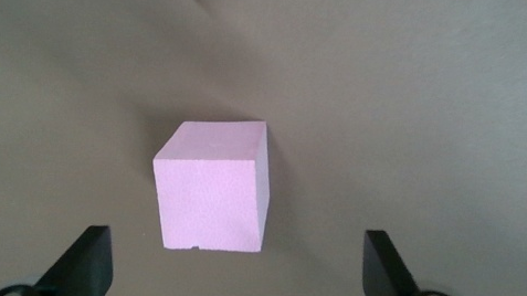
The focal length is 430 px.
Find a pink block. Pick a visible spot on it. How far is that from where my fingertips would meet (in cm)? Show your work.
Where the fingertips would meet: pixel (238, 251), depth ≈ 16.4 cm
Pink block: pixel (211, 170), depth ≈ 23.7 cm
Forward = object depth - fingertip depth = 23.7 - 16.4 = 7.3 cm
Right of the fingertips ≈ -1.9 cm
Down from the fingertips ≈ -1.8 cm
Straight-line distance = √(forward² + right² + down²) = √(7.3² + (-1.9)² + (-1.8)²) = 7.8 cm
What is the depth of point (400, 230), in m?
0.304
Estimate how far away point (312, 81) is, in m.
0.284
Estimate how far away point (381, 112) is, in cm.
28.3
